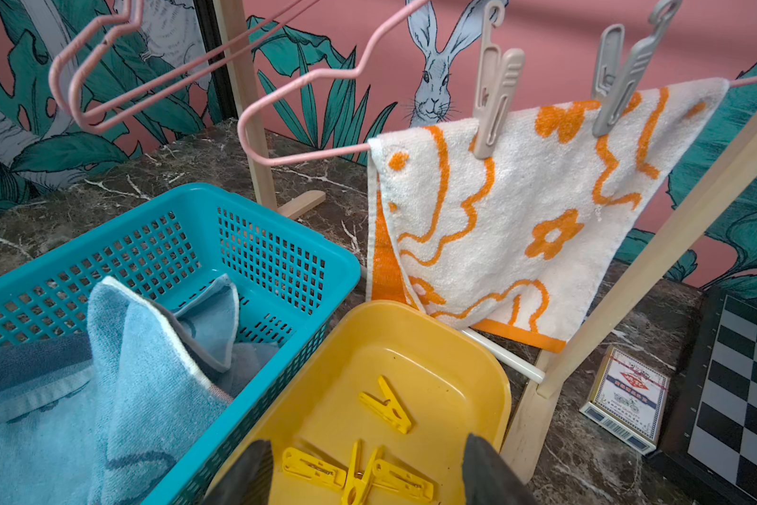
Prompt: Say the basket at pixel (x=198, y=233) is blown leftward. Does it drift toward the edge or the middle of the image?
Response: The edge

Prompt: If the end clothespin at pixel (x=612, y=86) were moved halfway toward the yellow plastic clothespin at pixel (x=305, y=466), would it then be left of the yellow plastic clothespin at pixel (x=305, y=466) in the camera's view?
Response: No

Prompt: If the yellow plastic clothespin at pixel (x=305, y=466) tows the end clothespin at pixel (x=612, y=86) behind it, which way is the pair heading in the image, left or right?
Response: Left

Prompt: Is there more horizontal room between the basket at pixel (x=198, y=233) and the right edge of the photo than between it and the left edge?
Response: Yes

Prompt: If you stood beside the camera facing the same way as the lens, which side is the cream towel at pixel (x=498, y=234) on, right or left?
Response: Right

